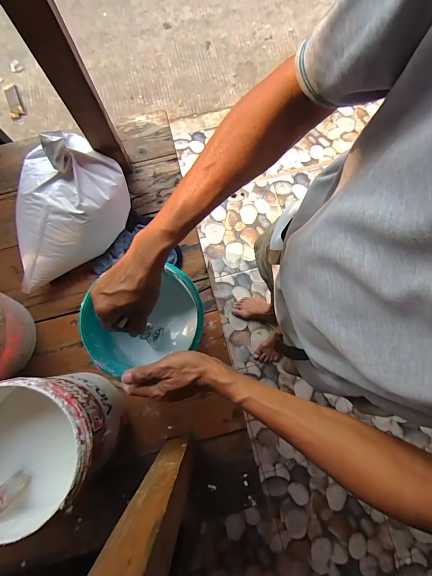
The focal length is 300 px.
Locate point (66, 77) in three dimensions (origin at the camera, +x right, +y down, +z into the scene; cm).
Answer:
(-20.2, -28.6, 40.5)

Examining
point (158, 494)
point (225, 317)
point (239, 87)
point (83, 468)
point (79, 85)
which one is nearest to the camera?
point (158, 494)

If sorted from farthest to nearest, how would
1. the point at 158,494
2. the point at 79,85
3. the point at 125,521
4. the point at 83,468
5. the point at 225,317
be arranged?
the point at 225,317 → the point at 79,85 → the point at 83,468 → the point at 158,494 → the point at 125,521

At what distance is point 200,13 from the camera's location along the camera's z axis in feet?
5.859

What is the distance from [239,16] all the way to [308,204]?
2.027 m

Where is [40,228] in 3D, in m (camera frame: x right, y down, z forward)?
(-0.307, -0.103, 0.523)

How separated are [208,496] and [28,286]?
486 mm

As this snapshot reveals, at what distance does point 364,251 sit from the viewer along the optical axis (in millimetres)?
258

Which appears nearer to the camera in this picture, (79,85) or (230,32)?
(79,85)

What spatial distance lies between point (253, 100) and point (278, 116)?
2.9 centimetres

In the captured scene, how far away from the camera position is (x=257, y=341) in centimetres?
128.7

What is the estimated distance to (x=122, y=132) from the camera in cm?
64.9

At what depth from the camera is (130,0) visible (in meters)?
1.813

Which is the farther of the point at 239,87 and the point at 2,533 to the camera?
the point at 239,87

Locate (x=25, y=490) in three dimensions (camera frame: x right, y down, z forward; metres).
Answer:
(-0.252, 0.268, 0.395)

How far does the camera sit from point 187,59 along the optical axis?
1723 mm

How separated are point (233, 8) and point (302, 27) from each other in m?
0.422

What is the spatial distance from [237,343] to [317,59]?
44.55 inches

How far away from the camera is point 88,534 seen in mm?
504

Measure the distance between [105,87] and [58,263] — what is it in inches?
63.64

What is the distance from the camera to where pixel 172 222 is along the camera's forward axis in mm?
316

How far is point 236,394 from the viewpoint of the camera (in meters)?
0.341

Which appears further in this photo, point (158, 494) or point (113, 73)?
point (113, 73)
